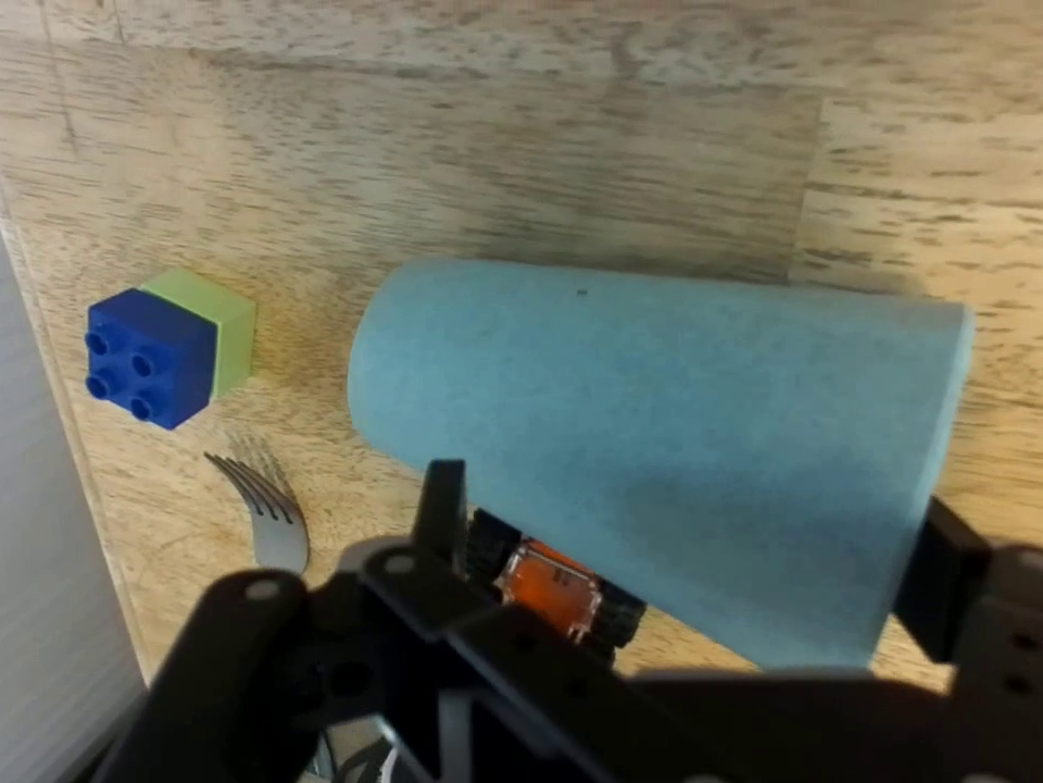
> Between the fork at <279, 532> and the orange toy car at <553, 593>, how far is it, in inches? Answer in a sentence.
The distance from the orange toy car at <553, 593> to the fork at <279, 532> is 5.3 in.
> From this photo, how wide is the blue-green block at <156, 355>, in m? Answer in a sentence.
The blue-green block at <156, 355> is roughly 0.053 m across.
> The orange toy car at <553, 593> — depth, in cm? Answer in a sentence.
In camera coordinates, the orange toy car at <553, 593> has a depth of 21.7 cm.
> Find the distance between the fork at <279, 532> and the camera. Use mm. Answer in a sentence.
Along the camera's viewing axis, the fork at <279, 532> is 306 mm out.
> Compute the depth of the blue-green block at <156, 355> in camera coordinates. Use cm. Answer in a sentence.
The blue-green block at <156, 355> appears at a camera distance of 23.5 cm.
